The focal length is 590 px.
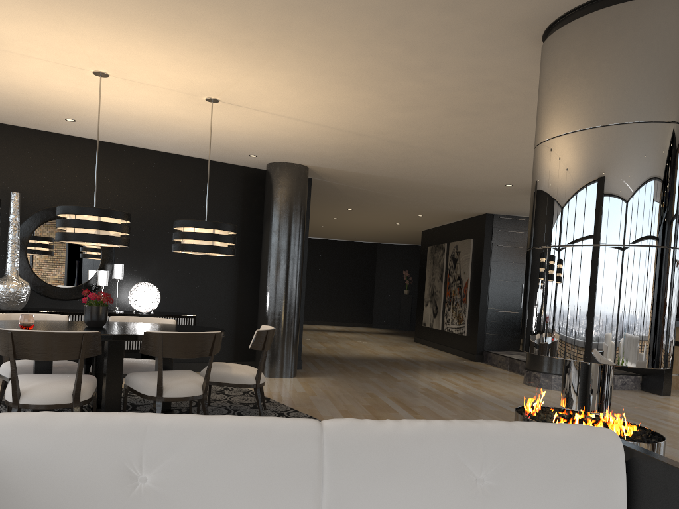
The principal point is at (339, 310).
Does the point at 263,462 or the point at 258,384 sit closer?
the point at 263,462

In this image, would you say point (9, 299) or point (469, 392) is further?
point (469, 392)

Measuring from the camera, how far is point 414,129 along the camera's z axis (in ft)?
18.2

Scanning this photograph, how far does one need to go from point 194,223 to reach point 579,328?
3.11m

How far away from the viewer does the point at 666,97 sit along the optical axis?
9.15ft

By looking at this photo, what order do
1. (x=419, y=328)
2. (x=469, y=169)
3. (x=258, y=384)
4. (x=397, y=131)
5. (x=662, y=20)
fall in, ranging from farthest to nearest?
1. (x=419, y=328)
2. (x=469, y=169)
3. (x=397, y=131)
4. (x=258, y=384)
5. (x=662, y=20)

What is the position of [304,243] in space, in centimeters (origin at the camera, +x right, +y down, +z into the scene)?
(-49, -95, 832)

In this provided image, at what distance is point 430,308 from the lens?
43.8 feet

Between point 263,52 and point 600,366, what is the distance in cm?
289

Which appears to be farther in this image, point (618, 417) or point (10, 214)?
point (10, 214)

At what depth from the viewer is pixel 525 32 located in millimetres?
3387

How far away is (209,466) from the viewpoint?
158cm

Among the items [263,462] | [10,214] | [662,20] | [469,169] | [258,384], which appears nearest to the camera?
[263,462]

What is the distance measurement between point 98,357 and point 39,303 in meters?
2.26

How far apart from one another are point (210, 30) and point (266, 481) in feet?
10.0

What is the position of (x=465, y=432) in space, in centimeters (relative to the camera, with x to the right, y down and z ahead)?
(38, 37, 176)

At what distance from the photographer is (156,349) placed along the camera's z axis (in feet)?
13.8

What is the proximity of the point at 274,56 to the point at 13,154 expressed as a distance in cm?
388

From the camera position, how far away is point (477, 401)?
262 inches

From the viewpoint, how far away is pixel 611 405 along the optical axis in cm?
319

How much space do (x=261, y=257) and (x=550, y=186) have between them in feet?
16.1

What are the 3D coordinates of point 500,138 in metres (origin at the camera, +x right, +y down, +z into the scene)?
(1.55, -1.67, 5.65)

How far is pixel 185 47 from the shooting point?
154 inches
